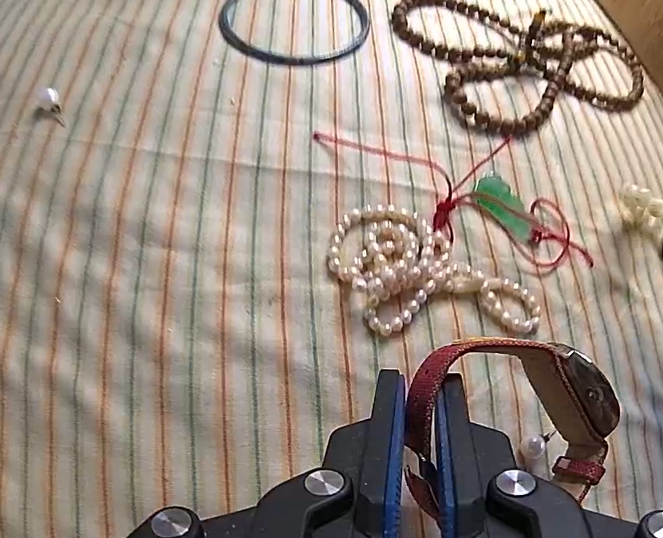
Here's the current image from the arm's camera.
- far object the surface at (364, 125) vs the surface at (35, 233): the surface at (364, 125)
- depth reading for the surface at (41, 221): 0.15 meters
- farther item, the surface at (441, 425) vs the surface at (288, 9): the surface at (288, 9)
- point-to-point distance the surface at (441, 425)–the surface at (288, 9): 0.20 meters
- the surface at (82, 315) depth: 0.14 meters
